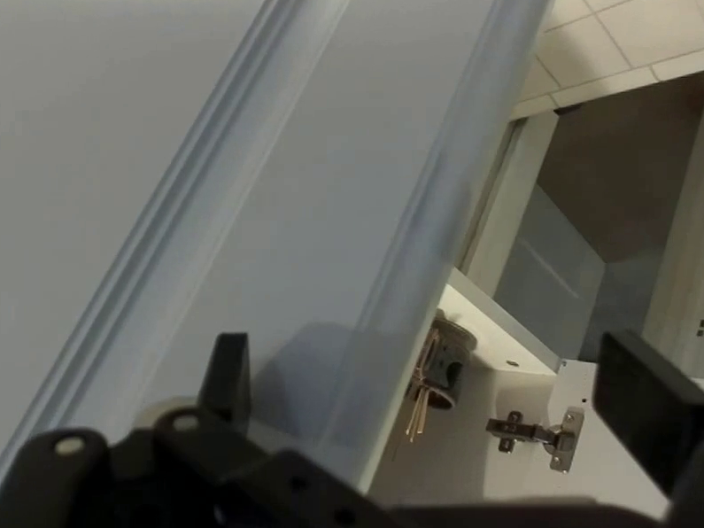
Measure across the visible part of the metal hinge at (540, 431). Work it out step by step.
Real span: about 8.7 cm
Opposite edges: (491, 419), (577, 441)
Apparent span = sqrt((577 - 491)^2 + (441 - 419)^2) = 89 px
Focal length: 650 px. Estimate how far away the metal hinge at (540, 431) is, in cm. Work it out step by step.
Depth = focal length * real span / apparent span = 650 * 8.7 / 89 = 63.5 cm
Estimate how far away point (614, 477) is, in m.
0.61
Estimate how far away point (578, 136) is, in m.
2.31
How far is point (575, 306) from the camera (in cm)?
277.4
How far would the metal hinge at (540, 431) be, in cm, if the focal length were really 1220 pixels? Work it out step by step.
Depth = focal length * real span / apparent span = 1220 * 8.7 / 89 = 119.3 cm
